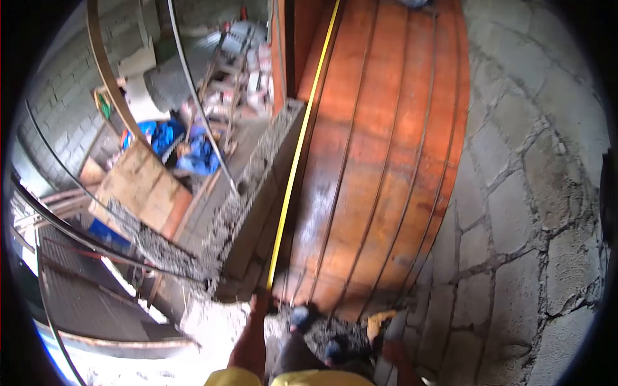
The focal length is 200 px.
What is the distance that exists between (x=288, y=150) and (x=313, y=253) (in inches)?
24.08

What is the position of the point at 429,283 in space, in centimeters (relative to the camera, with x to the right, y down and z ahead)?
(61.9, 45.2, 85.5)

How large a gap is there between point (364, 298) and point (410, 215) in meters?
0.593

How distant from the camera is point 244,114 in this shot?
3.376m

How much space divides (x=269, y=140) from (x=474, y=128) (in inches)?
38.04

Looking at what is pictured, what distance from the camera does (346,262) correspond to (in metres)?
1.060

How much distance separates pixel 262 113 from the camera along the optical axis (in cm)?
350.6

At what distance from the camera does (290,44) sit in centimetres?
68.0

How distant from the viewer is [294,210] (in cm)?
109.4

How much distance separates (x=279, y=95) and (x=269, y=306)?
0.894 m

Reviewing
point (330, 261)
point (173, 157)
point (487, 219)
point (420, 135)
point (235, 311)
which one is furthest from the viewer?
point (173, 157)

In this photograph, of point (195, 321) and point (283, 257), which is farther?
point (195, 321)

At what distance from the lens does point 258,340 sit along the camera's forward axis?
42.8cm

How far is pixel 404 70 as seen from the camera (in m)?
0.794

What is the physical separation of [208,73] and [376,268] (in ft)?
13.593

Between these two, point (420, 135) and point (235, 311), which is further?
point (235, 311)

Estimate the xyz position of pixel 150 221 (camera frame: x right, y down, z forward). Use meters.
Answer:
(-1.973, 0.276, 1.797)

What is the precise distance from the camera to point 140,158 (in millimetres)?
1553

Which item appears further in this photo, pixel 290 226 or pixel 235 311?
pixel 235 311

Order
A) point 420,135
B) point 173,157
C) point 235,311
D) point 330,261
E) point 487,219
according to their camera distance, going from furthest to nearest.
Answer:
1. point 173,157
2. point 235,311
3. point 330,261
4. point 420,135
5. point 487,219

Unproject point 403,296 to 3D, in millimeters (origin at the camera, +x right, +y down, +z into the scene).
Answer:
(573, 620, 1051)

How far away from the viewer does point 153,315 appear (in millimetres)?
1976

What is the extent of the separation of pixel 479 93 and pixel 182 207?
305.8 centimetres
